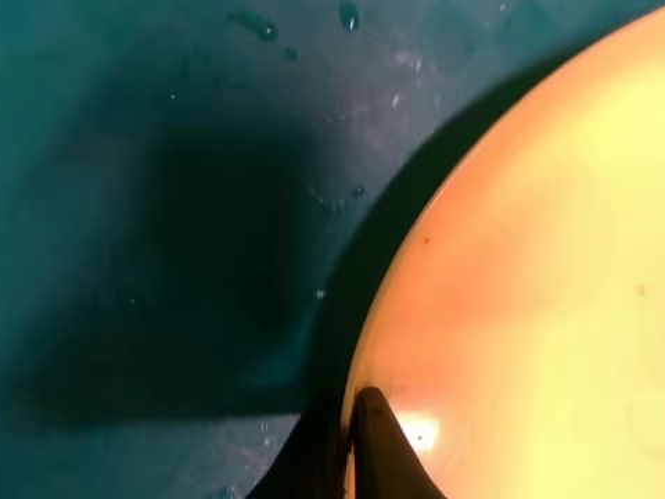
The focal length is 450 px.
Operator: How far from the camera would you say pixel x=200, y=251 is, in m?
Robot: 0.091 metres
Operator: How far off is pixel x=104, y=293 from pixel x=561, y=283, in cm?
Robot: 10.0 centimetres
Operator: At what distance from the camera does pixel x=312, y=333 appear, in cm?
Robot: 9.7 centimetres
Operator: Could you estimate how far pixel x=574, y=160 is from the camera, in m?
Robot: 0.098 metres
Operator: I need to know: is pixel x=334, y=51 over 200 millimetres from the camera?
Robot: No
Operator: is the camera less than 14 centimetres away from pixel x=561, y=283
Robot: Yes
